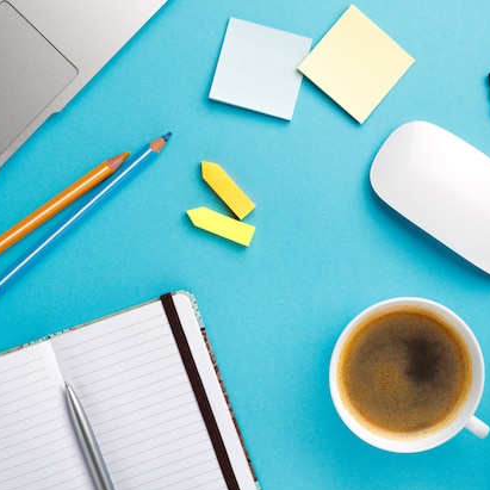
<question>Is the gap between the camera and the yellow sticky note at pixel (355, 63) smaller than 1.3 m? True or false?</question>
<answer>True.</answer>
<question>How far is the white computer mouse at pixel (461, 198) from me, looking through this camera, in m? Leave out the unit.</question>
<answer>0.540</answer>
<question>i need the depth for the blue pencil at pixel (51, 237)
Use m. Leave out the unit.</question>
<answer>0.566</answer>
